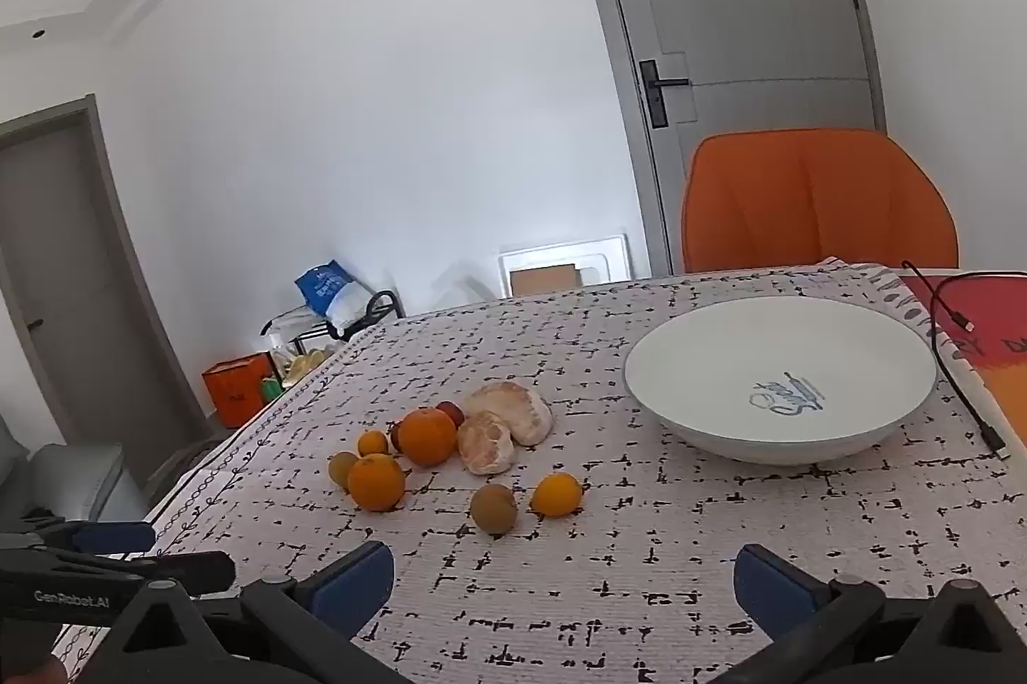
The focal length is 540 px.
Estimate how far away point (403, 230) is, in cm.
191.2
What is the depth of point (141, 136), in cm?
178.6
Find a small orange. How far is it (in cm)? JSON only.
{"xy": [376, 484], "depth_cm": 32.3}
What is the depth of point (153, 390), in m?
2.193
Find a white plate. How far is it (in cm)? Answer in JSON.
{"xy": [765, 378], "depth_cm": 36.2}
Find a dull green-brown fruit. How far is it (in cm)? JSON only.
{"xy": [492, 507], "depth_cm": 28.4}
